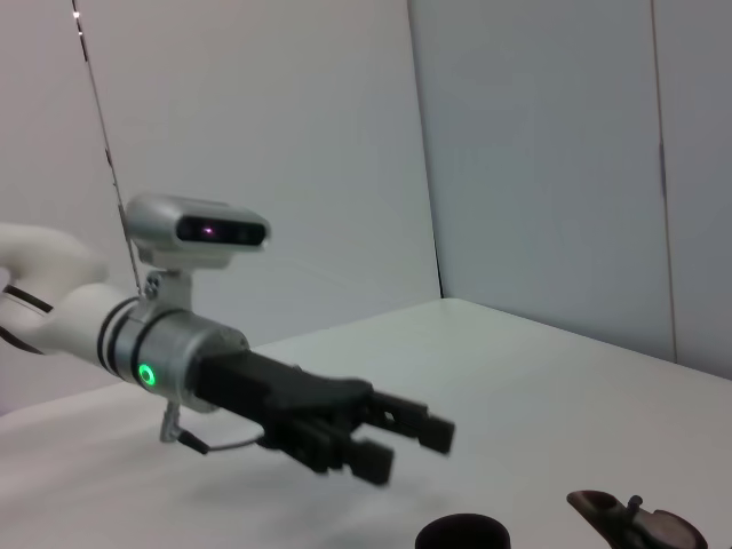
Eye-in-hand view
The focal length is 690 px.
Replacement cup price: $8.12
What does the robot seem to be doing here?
It seems to be reaching over a white table with an empty gripper, perhaps to handle the dark items near the bottom edge.
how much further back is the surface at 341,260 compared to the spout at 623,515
65.3 cm
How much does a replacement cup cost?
$8.12
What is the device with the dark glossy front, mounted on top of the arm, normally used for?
It looks like a camera, which is normally used to let a robot see its surroundings.
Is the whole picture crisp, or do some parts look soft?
Some parts look soft, with the robot arm and its gripper somewhat blurry.
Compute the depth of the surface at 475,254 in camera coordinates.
90.9 cm
